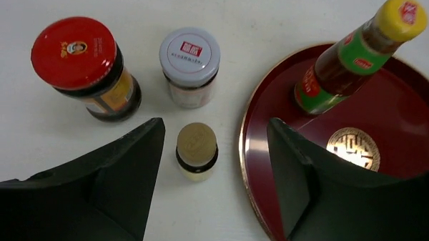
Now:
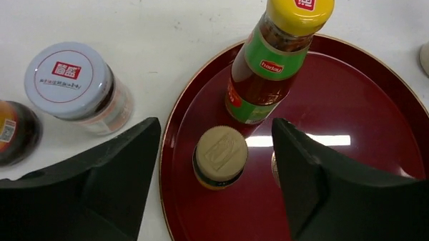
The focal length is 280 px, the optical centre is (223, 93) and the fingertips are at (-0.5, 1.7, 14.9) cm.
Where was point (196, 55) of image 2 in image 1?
[268, 52]
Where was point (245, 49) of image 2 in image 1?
[339, 48]
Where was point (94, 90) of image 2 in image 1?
[211, 67]
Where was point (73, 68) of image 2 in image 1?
[196, 48]
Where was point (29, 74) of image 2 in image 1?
[163, 48]
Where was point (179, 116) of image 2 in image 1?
[255, 101]
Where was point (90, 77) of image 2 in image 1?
[209, 56]
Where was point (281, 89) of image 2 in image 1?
[356, 84]
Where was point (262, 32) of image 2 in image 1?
[364, 35]
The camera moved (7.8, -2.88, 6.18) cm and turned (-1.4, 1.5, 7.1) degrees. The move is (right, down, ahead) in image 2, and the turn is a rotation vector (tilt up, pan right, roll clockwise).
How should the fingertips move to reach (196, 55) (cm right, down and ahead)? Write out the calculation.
Same point in image 1: (268, 52)
Lens distortion: small
Corrected for the turn = (268, 52) rotated by (1.4, -1.5, -7.1) degrees = (255, 40)
Parallax in x = 255 - 196 = 59 px
Pixels from centre = 255 - 223 = 32 px
Depth = (focal length * move right - pixels from centre * move ahead) / parallax = (280 * 7.8 - 32 * 6.18) / 59 = (2184 - 197.76) / 59 = 1986.24 / 59 = 33.7 cm
Right of the camera = (x - centre x) * depth / focal length = (196 - 223) * 33.7 / 280 = -3.2 cm
Down from the camera = (y - centre y) * depth / focal length = (55 - 93) * 33.7 / 280 = -4.6 cm
Offset = (right, down, depth) - fingertips = (-3.2, -4.6, 33.7) - (-0.5, 1.7, 14.9) = (-2.7, -6.3, 18.8) cm
Is that point where the fingertips would close? no
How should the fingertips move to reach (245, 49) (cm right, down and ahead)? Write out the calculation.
Same point in image 1: (339, 48)
Lens distortion: small
Corrected for the turn = (339, 48) rotated by (1.4, -1.5, -7.1) degrees = (324, 28)
Parallax in x = 324 - 245 = 79 px
Pixels from centre = 324 - 223 = 101 px
Depth = (focal length * move right - pixels from centre * move ahead) / parallax = (280 * 7.8 - 101 * 6.18) / 79 = (2184 - 624.18) / 79 = 1559.82 / 79 = 19.7 cm
Right of the camera = (x - centre x) * depth / focal length = (245 - 223) * 19.7 / 280 = 1.5 cm
Down from the camera = (y - centre y) * depth / focal length = (49 - 93) * 19.7 / 280 = -3.1 cm
Offset = (right, down, depth) - fingertips = (1.5, -3.1, 19.7) - (-0.5, 1.7, 14.9) = (2.0, -4.8, 4.8) cm
Is that point where the fingertips would close? no
